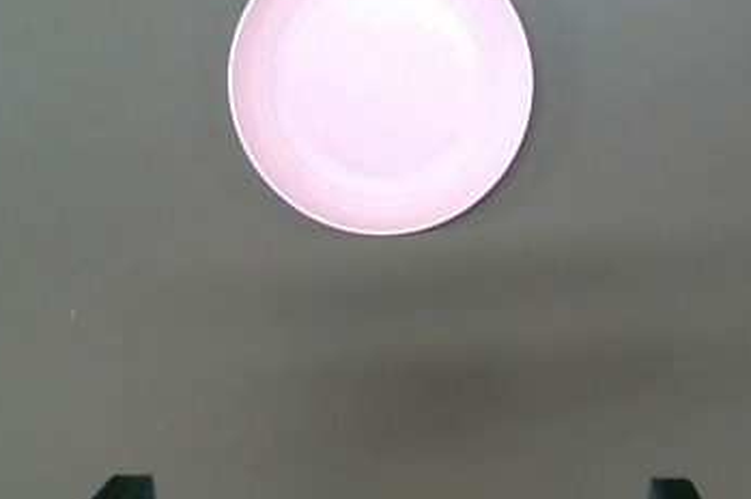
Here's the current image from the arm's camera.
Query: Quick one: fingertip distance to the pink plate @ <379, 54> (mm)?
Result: approx 420 mm
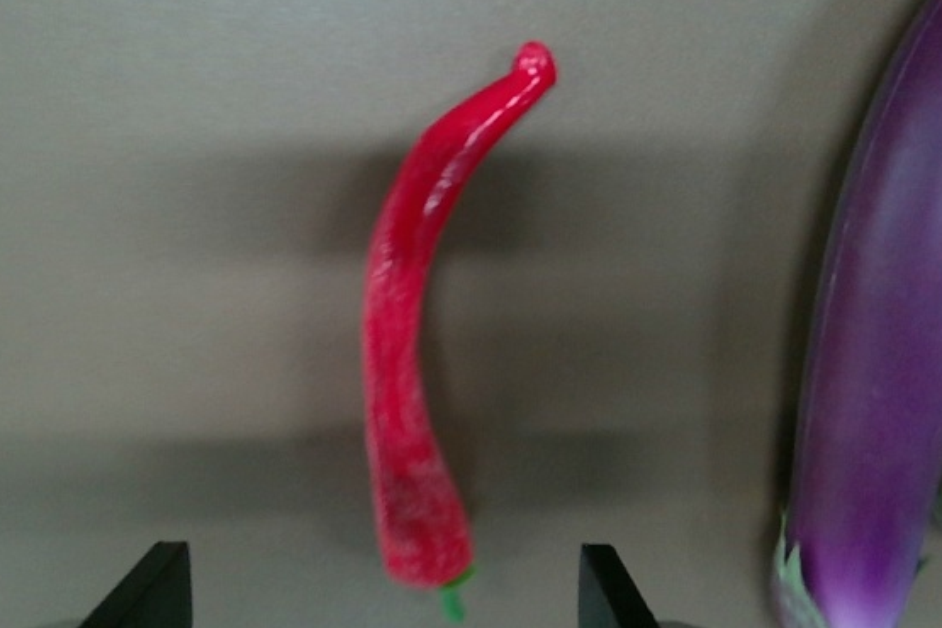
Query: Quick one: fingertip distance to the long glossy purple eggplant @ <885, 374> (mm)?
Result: approx 144 mm
